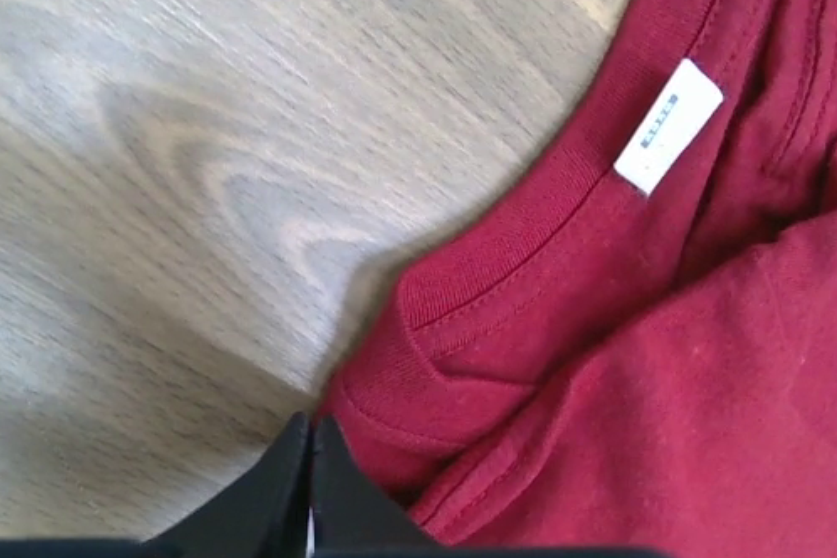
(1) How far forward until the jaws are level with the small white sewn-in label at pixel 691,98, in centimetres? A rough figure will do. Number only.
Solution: 5
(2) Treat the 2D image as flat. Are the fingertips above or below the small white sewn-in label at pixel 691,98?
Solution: Below.
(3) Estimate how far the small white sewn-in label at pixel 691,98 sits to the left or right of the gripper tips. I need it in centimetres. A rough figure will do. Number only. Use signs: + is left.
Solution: -9
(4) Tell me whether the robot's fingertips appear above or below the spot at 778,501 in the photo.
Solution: Above.
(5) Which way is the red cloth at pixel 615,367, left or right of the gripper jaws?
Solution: right
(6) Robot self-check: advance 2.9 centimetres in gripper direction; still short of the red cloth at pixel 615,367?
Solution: No.
